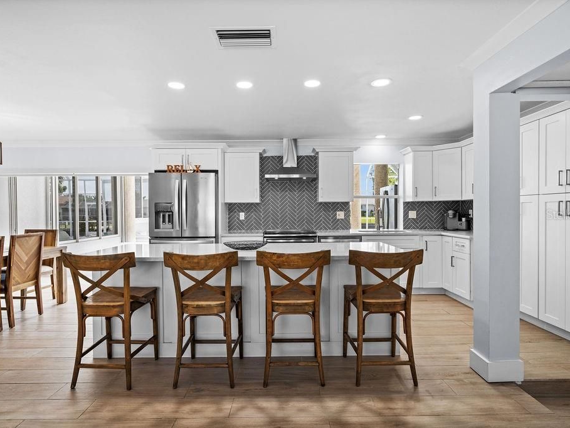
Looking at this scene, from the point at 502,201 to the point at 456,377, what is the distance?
1.34 metres

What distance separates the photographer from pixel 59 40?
2.31 metres

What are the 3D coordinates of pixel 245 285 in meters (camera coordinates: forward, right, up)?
(2.90, -0.34, -0.60)

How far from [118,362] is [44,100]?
9.04ft

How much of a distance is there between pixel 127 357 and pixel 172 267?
0.70 meters

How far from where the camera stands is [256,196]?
17.5 feet

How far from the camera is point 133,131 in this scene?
502 cm

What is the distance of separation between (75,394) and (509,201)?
10.9 feet

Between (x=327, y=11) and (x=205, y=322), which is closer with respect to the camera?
(x=327, y=11)

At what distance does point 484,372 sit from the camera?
250 centimetres

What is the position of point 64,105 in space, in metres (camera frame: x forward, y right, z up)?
(3.74, -2.41, 1.19)

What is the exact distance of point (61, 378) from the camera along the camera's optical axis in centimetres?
256

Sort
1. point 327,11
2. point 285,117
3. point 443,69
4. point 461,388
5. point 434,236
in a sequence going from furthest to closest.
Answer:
point 434,236 → point 285,117 → point 443,69 → point 461,388 → point 327,11

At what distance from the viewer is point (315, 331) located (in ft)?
7.86

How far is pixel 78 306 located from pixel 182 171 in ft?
9.53

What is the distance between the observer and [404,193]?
5.70 m

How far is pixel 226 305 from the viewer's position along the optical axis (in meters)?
2.37

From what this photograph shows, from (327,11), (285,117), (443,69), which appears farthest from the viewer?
(285,117)

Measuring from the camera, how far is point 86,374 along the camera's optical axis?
2.62 metres

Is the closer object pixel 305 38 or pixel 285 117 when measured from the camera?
pixel 305 38

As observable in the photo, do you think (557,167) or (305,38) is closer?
(305,38)

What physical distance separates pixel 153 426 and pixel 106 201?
24.6 feet

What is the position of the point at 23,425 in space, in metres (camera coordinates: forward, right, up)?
(2.01, -1.54, -1.24)
